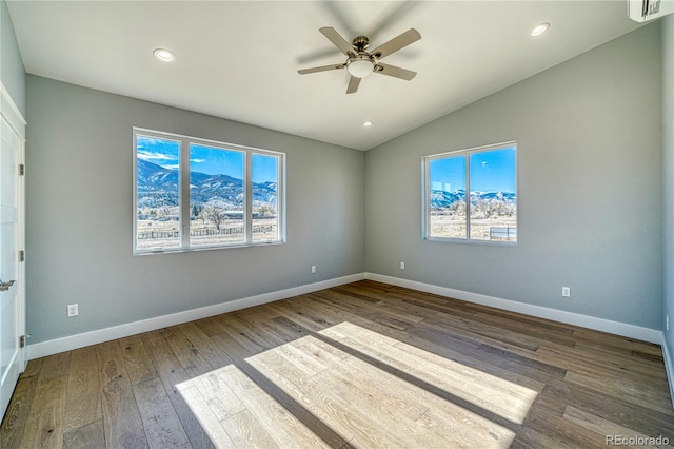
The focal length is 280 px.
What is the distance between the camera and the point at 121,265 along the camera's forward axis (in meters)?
3.06

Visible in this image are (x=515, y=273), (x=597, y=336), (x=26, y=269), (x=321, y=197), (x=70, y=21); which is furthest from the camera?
(x=321, y=197)

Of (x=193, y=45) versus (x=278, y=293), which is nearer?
(x=193, y=45)

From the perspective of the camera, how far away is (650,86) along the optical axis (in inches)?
114

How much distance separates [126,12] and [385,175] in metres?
4.23

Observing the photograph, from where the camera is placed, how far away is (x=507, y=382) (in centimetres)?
224

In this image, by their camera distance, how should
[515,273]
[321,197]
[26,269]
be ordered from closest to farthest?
[26,269] < [515,273] < [321,197]

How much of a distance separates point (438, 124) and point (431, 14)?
7.58ft

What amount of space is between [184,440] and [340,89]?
11.7ft

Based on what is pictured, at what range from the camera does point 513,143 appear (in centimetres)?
385

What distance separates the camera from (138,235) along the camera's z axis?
321 centimetres

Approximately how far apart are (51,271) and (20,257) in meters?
0.35

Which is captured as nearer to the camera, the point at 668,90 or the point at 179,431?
the point at 179,431

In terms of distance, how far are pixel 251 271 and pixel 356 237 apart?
7.64ft

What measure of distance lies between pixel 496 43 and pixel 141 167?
415 cm

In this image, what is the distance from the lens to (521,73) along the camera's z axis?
3559 mm

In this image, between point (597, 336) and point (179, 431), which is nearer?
point (179, 431)

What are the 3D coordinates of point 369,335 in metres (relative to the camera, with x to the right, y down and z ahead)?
(0.36, 1.25, 3.12)

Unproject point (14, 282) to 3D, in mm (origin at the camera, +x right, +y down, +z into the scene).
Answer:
(-2403, 435, 2072)

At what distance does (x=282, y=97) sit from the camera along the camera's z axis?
3455 mm

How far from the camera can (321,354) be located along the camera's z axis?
270cm

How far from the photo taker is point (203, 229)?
3705 mm

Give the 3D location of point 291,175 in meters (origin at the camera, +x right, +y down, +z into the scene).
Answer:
(-0.76, -0.81, 4.59)
